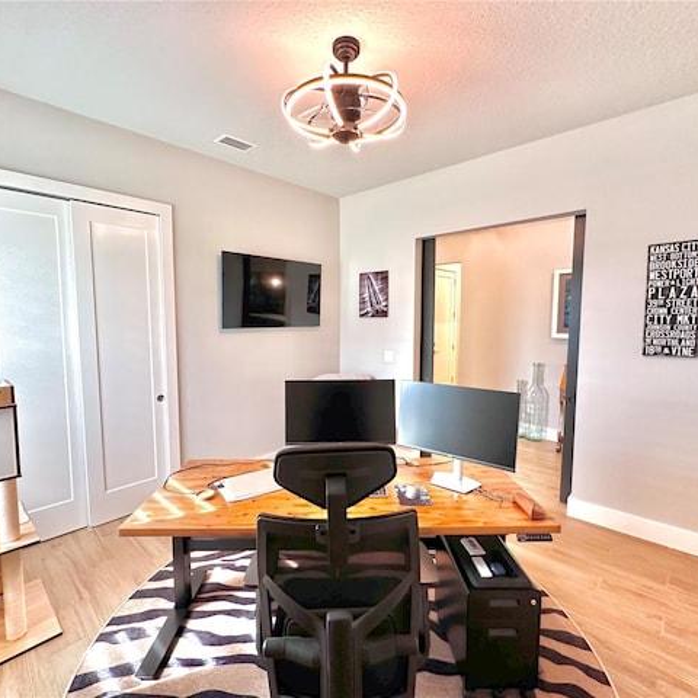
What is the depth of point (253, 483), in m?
1.800
